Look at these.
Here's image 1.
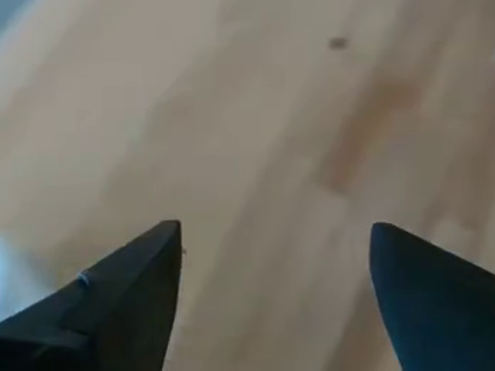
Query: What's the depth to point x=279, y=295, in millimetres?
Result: 404 millimeters
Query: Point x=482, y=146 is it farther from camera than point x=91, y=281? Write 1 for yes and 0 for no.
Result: 1
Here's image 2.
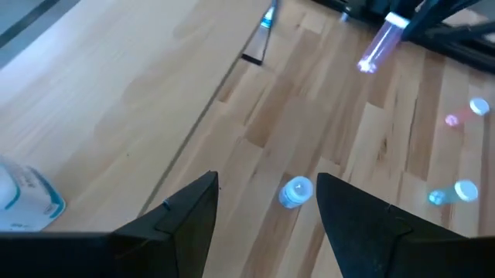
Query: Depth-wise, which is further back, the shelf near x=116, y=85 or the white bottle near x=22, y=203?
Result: the shelf
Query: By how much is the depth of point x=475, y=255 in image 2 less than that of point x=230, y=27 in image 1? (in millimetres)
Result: 268 millimeters
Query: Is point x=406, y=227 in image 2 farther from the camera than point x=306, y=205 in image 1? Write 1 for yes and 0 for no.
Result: 0
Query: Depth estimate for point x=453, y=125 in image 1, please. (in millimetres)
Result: 464 millimeters
